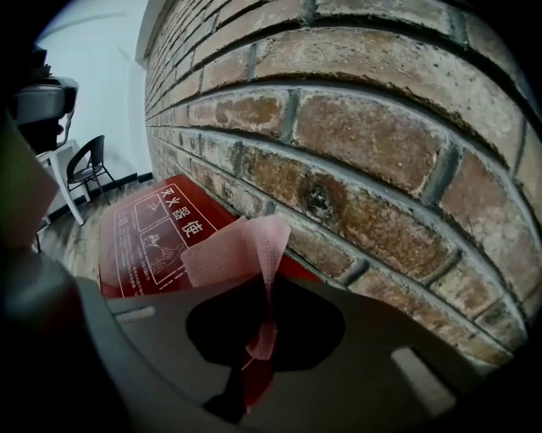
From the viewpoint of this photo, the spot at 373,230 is 9 cm away.
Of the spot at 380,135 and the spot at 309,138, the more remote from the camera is the spot at 309,138.
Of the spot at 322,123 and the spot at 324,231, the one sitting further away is the spot at 324,231.
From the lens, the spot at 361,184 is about 8 cm away.
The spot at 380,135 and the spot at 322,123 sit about 4 cm from each other.
